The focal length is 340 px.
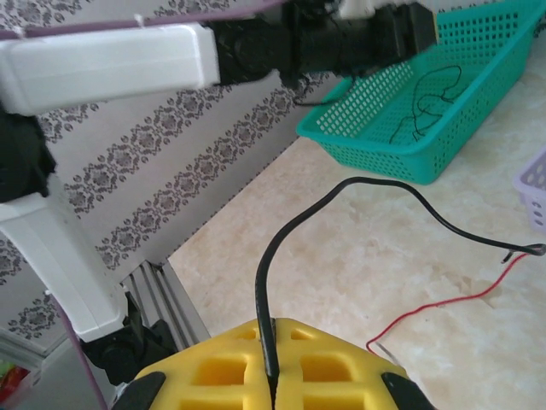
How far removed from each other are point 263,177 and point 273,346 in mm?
689

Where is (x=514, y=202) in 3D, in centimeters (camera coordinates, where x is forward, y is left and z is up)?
(40.7, -29.5, 0.8)

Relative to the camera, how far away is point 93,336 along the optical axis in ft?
1.31

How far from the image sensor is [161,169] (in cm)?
72.5

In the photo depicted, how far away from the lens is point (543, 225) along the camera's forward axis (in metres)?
0.35

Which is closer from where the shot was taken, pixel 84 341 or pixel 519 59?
pixel 84 341

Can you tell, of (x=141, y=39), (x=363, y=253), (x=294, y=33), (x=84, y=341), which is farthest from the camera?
(x=363, y=253)

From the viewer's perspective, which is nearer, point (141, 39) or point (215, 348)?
point (215, 348)

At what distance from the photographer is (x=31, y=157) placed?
0.29 meters

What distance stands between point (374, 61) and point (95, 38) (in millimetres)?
287

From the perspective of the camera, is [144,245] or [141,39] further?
[144,245]

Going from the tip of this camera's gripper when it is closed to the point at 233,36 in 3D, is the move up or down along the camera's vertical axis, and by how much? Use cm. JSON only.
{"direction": "up", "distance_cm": 19.2}

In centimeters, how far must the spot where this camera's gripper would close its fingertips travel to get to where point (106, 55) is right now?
28.6

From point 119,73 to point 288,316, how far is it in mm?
354

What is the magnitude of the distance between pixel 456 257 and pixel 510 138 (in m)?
0.21

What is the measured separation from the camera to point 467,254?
394 mm

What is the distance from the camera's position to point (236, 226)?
26.57 inches

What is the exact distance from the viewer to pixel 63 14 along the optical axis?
0.56 meters

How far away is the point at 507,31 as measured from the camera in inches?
21.20

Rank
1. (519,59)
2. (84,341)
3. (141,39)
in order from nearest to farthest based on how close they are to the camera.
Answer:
(141,39) → (84,341) → (519,59)

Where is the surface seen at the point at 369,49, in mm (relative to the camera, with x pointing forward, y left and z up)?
(374, -108, 179)

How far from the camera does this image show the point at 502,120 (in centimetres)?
50.5

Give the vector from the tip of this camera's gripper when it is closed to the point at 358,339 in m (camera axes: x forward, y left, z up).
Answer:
(0.298, -0.099, -0.118)

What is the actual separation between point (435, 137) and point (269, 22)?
0.24 metres

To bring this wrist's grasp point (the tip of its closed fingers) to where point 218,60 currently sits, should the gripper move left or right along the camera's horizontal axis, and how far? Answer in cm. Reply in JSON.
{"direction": "left", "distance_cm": 5.1}

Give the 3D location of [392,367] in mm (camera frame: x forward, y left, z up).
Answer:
(66, -24, -31)

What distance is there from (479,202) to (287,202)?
0.32 meters
